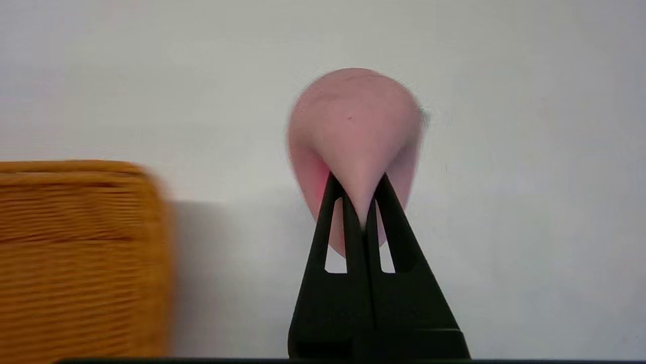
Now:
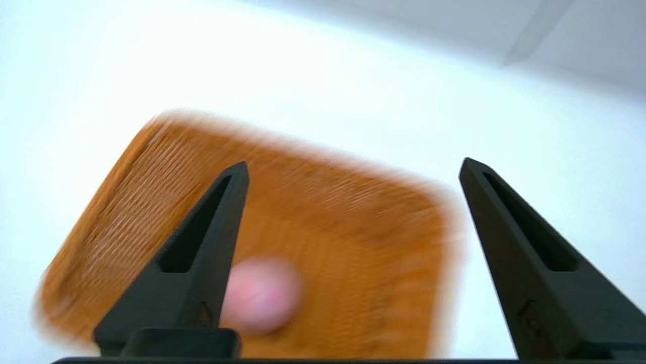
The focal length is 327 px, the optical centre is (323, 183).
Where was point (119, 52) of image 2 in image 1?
out of view
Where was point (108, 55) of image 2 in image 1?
out of view
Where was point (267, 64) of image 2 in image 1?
out of view
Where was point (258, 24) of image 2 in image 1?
out of view
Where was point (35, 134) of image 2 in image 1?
out of view
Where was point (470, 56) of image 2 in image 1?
out of view
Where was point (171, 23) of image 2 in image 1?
out of view
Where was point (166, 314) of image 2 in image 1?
on the gripper
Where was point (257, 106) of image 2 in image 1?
out of view
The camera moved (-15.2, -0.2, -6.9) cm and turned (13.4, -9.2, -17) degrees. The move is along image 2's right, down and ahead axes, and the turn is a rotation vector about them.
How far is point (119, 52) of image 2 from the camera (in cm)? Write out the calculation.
Match in image 1: out of view, so can't triangulate
Estimated depth: about 47.0 cm
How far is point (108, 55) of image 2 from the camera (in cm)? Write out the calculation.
Match in image 1: out of view, so can't triangulate
Estimated depth: about 46.7 cm
